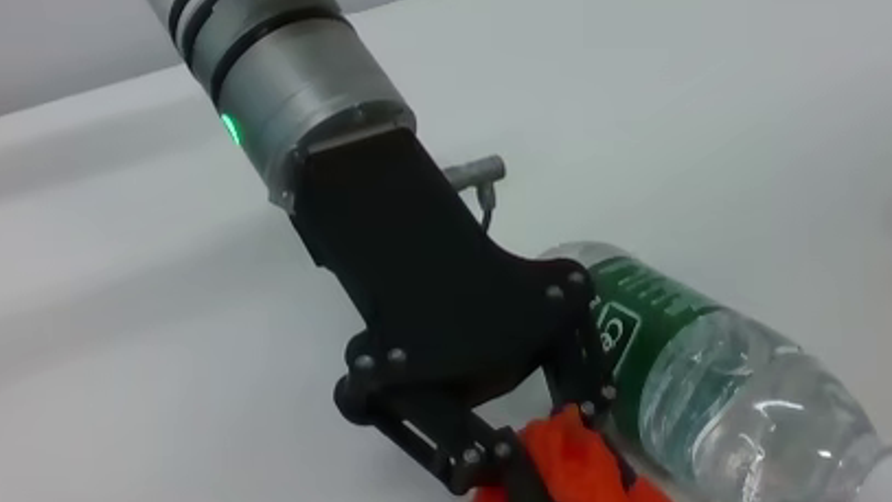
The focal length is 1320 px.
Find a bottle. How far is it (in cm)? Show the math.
Location: (741, 415)
Edge pixels: (684, 488), (784, 338)
Apparent span = sqrt((784 - 684)^2 + (488 - 338)^2) = 180 px
Real span ≈ 6.0 cm
Distance from the camera = focal length * real span / apparent span = 1320 * 6.0 / 180 = 44.0 cm
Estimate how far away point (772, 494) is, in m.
0.422
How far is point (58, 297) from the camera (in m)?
0.660
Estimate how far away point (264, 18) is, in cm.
46.0
